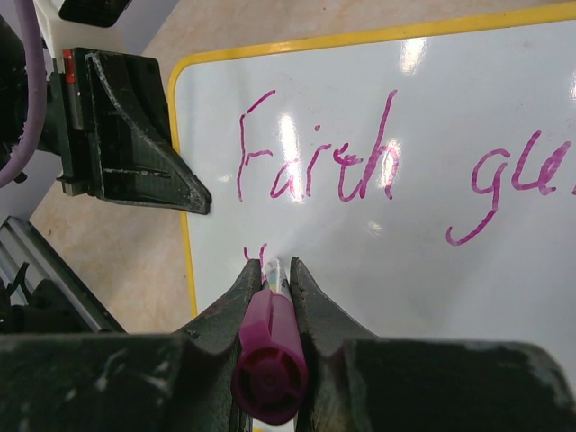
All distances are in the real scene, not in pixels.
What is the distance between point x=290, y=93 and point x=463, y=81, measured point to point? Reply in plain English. Estimated: 0.085 m.
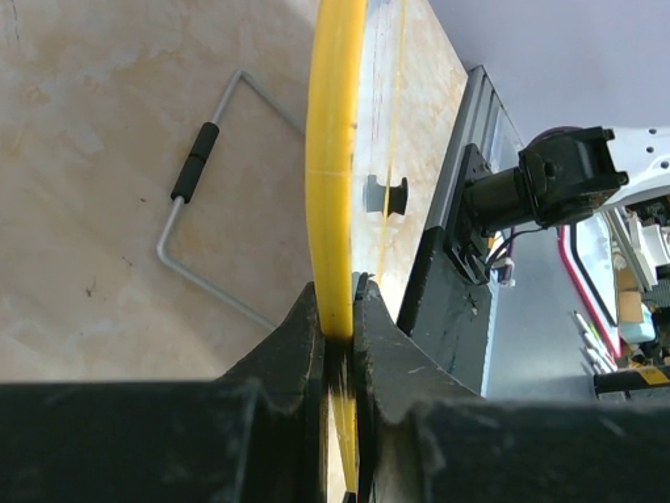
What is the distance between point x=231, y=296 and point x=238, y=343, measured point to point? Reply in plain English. Estimated: 0.025 m.
